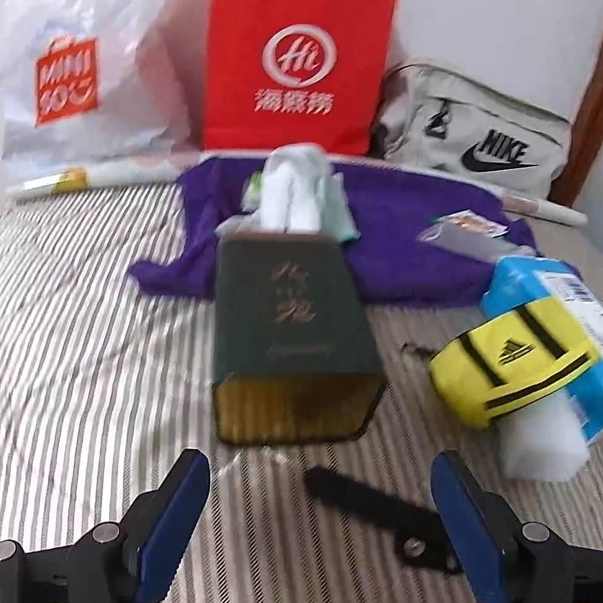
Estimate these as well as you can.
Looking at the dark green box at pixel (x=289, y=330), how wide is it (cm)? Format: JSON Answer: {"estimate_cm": 7}
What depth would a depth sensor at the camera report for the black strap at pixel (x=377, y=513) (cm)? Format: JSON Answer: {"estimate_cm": 18}
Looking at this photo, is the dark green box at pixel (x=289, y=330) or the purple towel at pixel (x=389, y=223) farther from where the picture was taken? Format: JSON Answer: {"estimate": "purple towel"}
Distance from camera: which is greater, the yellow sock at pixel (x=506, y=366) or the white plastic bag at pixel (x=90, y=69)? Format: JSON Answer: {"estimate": "white plastic bag"}
